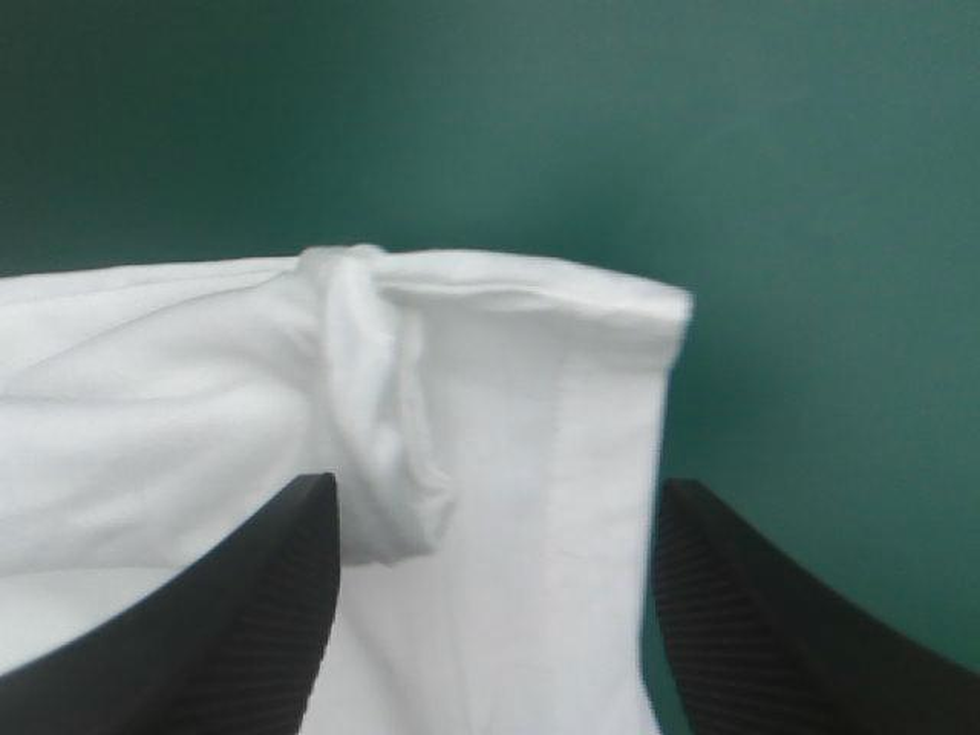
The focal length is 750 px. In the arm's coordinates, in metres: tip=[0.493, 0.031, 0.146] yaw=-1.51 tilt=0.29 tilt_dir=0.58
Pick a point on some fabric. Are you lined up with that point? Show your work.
Fabric: at (475, 391)
Going straight down, the gripper lands at: (528, 441)
Offset right in the picture: about -0.012 m
Offset up in the picture: about 0.013 m
Picture right, in the arm's axes = (cos(yaw), sin(yaw)) = (cos(-1.51), sin(-1.51)) = (0.061, -0.998)
Picture up, in the arm's axes = (-sin(yaw), cos(yaw)) = (0.998, 0.061)
Move = offset right * picture right + offset up * picture up = -0.012 * (0.061, -0.998) + 0.013 * (0.998, 0.061) = (0.012, 0.013) m
New position = tip + move = (0.493, 0.031) + (0.012, 0.013) = (0.505, 0.044) m
Distance to move = sqrt(0.012^2 + 0.013^2) = 0.018 m
Lined up (within 0.02 m)? 0.018 < 0.02, so yes
